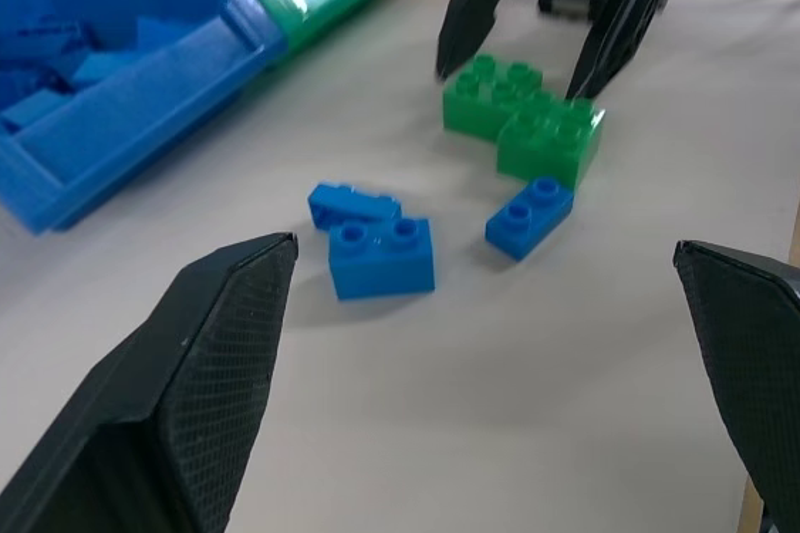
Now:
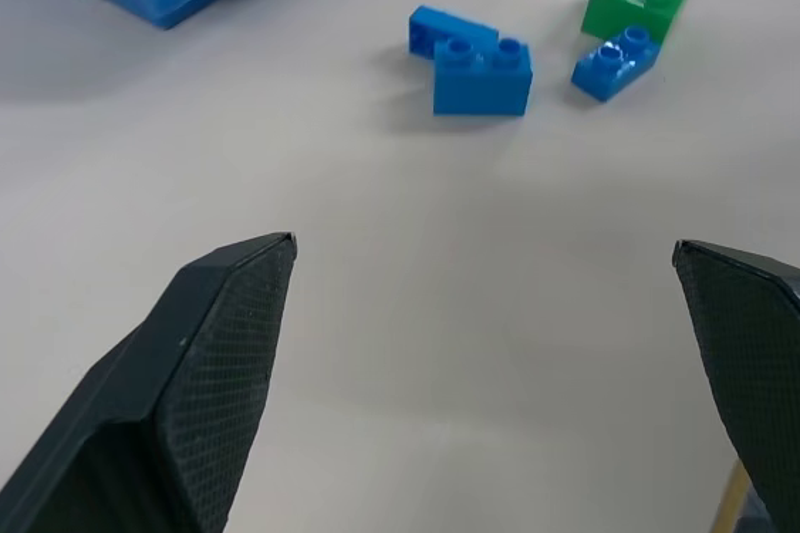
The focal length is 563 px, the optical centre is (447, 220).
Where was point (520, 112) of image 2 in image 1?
[431, 287]
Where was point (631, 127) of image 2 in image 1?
[547, 293]
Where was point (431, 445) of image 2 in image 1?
out of view
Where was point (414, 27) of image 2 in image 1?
[313, 207]
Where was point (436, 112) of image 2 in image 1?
[342, 299]
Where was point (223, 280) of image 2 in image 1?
on the gripper
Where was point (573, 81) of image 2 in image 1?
[487, 239]
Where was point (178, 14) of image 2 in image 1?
[72, 218]
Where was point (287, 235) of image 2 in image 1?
on the gripper
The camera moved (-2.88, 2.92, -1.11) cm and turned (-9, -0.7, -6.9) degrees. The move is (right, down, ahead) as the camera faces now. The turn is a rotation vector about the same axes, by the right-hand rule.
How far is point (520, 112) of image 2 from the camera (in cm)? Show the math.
Match in image 1: (431, 287)
Lens distortion: small
With the camera's turn undone = (431, 287) rotated by (9, 0.7, 6.9) degrees = (435, 196)
Disparity in x = 435 - 520 = -85 px
Pixels from centre = 435 - 447 = -12 px
Depth = (focal length × move right - pixels from centre × move ahead) / disparity = (563 × (-2.88) - (-12) × (-1.11)) / (-85) = (-1621.44 - 13.32) / (-85) = -1634.76 / (-85) = 19.2 cm
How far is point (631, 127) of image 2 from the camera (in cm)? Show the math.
Match in image 1: (547, 293)
Lens distortion: small
With the camera's turn undone = (547, 293) rotated by (9, 0.7, 6.9) degrees = (549, 216)
Disparity in y = 216 - 127 = 89 px
Pixels from centre = 216 - 220 = -4 px
Depth = (focal length × move down - pixels from centre × move ahead) / disparity = (563 × 2.92 - (-4) × (-1.11)) / 89 = (1643.96 - 4.44) / 89 = 1639.52 / 89 = 18.4 cm
